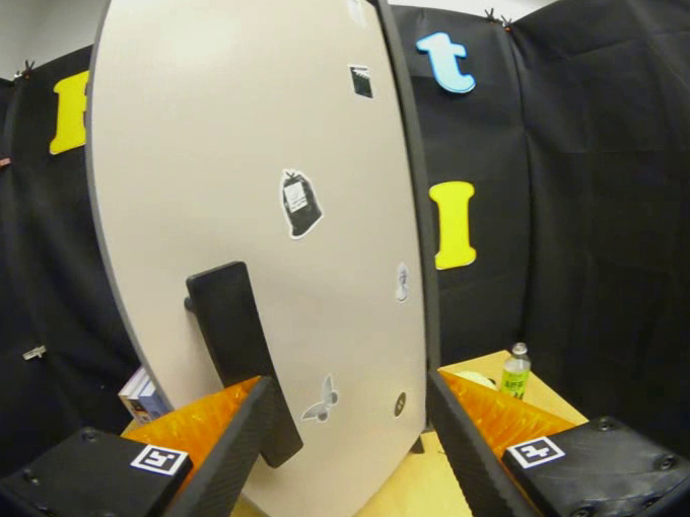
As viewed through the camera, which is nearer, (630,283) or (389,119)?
(389,119)

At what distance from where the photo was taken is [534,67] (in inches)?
32.56

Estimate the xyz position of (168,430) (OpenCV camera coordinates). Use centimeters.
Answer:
(-6.4, 7.4, 9.4)

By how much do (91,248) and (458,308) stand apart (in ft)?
3.753

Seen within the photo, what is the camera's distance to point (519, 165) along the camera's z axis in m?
0.971

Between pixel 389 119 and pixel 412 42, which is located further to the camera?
pixel 412 42

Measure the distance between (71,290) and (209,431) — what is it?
1.004m

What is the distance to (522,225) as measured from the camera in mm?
1017

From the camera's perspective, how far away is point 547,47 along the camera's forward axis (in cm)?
73.1

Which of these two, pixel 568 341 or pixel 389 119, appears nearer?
pixel 389 119

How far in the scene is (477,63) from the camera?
87.1 centimetres

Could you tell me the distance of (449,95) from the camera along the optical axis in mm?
879

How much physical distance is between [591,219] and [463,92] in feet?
1.986

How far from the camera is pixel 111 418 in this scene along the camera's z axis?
816 millimetres

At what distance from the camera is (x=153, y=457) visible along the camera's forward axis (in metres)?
0.068

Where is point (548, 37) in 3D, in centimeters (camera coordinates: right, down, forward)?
(68.4, -83.2, 70.2)

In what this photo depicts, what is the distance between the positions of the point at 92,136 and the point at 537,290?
1240mm

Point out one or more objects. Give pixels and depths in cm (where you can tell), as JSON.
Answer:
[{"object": "shoe cabinet door", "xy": [237, 125]}, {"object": "black bar handle", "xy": [231, 317]}, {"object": "green label", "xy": [515, 372], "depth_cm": 61.0}]
